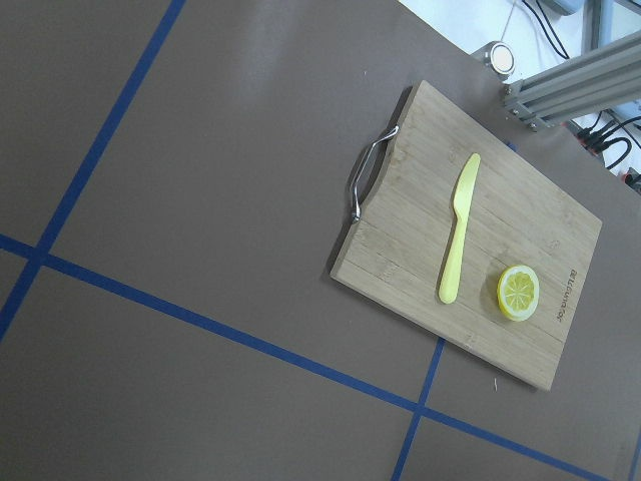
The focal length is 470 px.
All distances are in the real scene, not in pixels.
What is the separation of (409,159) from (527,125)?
0.20m

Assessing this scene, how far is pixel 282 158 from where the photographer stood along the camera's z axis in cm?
45.6

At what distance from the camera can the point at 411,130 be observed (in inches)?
19.77

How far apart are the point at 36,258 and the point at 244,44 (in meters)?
0.26

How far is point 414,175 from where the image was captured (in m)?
0.50

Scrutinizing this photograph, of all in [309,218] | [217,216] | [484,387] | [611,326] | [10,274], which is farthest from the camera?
[611,326]

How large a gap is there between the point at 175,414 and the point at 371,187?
28.9cm

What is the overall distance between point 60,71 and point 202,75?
4.55 inches

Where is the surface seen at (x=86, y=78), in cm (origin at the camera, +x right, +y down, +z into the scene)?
(-19.5, -13.7, 38.7)

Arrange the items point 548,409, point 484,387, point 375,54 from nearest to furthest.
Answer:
point 375,54
point 484,387
point 548,409

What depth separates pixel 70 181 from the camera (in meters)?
0.38

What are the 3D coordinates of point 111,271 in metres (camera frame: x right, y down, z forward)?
(-0.175, 0.023, 0.390)

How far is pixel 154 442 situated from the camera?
1.309ft

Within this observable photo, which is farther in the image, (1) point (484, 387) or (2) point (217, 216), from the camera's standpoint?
(1) point (484, 387)

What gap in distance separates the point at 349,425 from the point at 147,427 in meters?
0.20

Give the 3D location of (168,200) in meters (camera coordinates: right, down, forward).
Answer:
(-0.134, -0.037, 0.410)

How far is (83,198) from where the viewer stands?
383 mm

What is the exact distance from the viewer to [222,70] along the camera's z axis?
0.43 metres

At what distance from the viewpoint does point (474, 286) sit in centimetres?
53.1

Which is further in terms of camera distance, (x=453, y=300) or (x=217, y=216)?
(x=453, y=300)

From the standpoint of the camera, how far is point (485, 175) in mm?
544

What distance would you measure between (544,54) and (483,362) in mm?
527

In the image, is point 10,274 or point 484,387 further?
point 484,387
